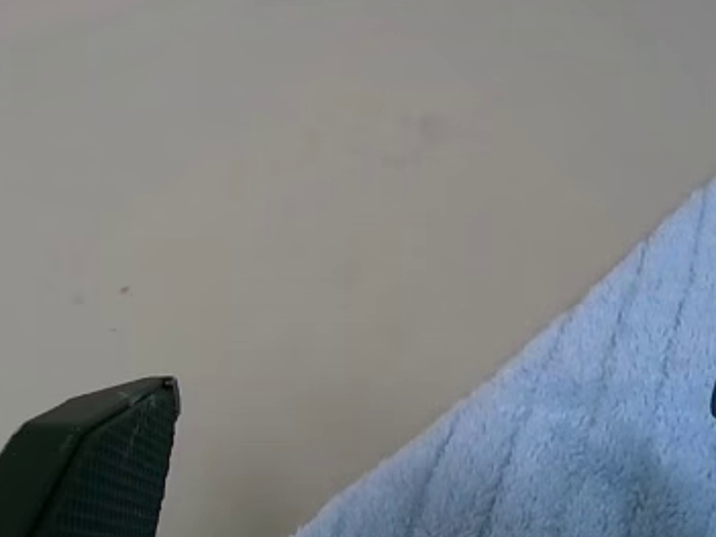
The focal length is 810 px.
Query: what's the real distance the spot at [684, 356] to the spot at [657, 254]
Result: 38 mm
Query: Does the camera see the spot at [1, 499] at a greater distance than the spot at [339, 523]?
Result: no
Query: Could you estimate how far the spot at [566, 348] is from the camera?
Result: 161 mm
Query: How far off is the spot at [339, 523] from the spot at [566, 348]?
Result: 61 mm
